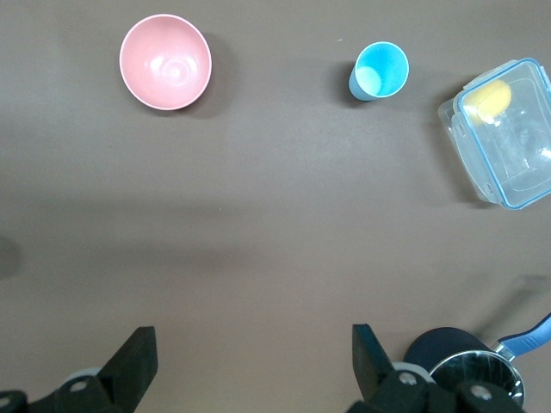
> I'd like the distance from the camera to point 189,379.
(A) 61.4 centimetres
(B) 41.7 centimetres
(A) 61.4 centimetres
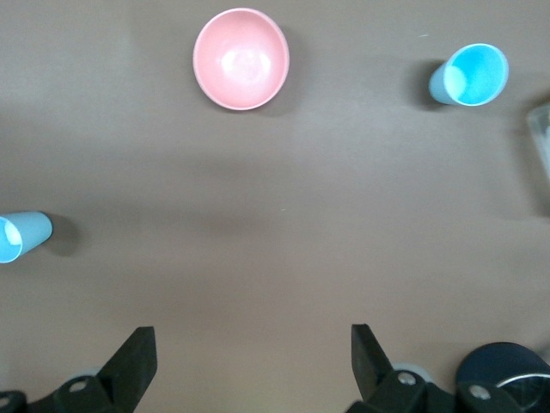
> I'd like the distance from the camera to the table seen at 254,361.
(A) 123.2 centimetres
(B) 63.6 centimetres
(B) 63.6 centimetres
